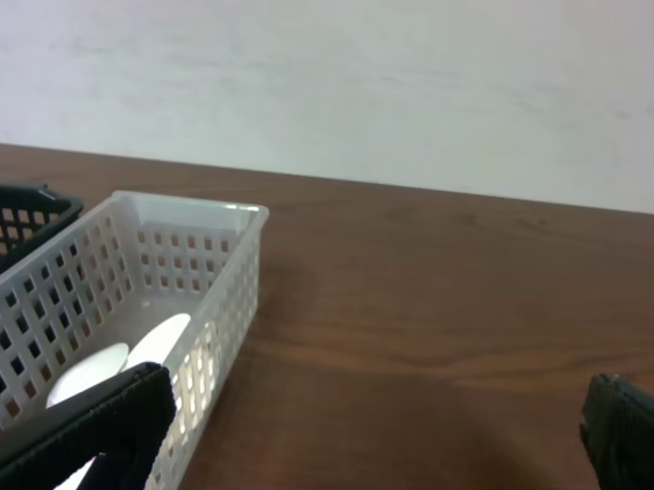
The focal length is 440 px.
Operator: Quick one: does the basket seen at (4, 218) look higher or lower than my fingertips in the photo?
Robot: The basket seen at (4, 218) is higher in the photo.
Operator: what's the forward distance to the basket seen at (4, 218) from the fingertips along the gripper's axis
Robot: The forward distance from the fingertips along the gripper's axis to the basket seen at (4, 218) is 24.0 cm.
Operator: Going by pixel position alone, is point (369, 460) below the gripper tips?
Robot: Yes.
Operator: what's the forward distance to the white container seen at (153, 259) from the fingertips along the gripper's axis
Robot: The forward distance from the fingertips along the gripper's axis to the white container seen at (153, 259) is 24.5 cm.
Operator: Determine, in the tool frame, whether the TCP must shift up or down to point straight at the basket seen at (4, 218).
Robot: In the gripper frame, pointing straight at the basket seen at (4, 218) requires the gripper to move down.
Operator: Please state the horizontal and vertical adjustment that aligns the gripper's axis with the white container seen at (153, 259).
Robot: To center the white container seen at (153, 259) on the tool axis, the gripper moves 18.0 cm to the left and 8.8 cm down.
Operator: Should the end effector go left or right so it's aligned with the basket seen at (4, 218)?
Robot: Aligning the TCP with the basket seen at (4, 218) requires a shift to the left.
